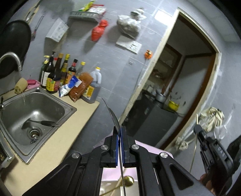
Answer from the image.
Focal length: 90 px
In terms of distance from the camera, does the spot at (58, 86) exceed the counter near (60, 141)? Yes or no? yes
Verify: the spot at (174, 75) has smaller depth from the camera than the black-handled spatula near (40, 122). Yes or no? no
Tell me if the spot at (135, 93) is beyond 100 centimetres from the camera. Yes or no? no
